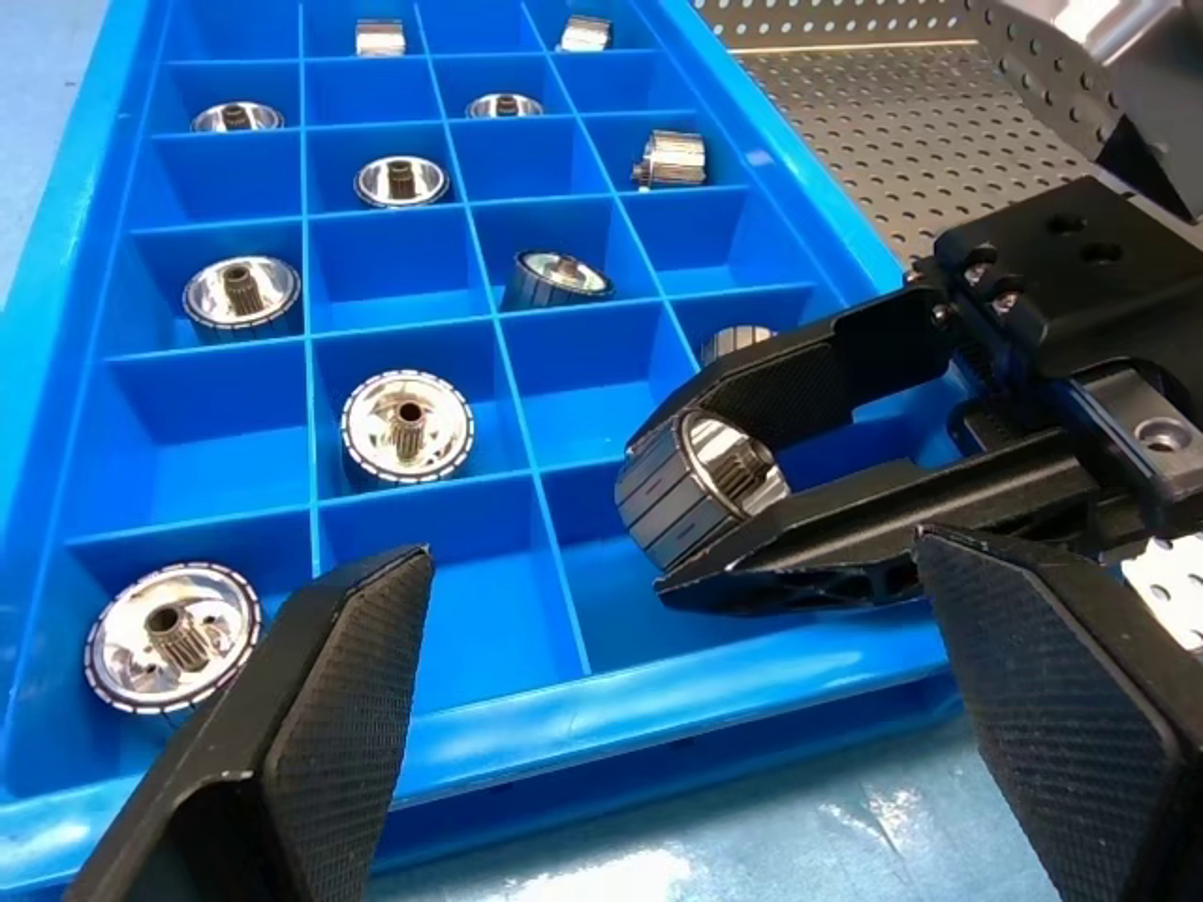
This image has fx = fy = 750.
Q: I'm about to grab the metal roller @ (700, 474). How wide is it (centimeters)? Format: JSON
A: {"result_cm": 3.2}
